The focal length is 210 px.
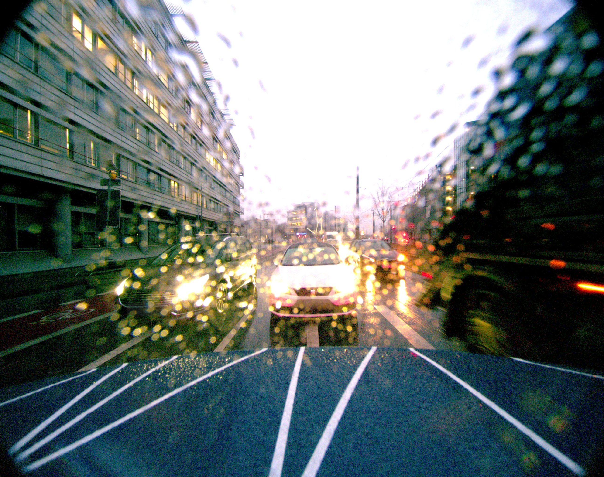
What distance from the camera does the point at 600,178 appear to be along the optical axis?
4.83 ft

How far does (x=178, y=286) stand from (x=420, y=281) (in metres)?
4.08

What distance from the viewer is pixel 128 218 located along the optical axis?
52.4ft

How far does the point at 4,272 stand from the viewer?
872cm

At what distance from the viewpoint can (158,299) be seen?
354cm

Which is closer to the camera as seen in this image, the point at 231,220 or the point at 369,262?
the point at 369,262

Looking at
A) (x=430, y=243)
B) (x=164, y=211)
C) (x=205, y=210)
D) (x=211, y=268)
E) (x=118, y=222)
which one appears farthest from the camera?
(x=205, y=210)

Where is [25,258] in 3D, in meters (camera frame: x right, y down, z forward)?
(-12.74, 0.81, 9.73)

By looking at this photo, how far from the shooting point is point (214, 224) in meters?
34.7

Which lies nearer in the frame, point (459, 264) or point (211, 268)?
point (459, 264)

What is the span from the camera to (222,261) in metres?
5.08

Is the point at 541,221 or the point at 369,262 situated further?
the point at 369,262

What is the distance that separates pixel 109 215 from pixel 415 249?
3067cm

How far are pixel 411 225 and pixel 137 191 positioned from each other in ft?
128

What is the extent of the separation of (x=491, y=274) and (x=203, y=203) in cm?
2980

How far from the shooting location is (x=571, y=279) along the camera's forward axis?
142 centimetres

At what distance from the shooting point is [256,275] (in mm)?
7488

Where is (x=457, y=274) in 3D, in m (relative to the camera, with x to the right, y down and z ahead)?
(1.87, 0.40, 2.57)

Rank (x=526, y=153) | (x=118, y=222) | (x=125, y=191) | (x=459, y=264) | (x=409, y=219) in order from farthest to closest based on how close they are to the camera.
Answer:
(x=409, y=219), (x=125, y=191), (x=118, y=222), (x=459, y=264), (x=526, y=153)

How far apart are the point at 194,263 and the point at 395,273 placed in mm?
7151

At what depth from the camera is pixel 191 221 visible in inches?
1047

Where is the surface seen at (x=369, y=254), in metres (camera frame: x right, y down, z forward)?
(2.83, 0.58, 8.99)

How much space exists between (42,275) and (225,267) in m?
11.4
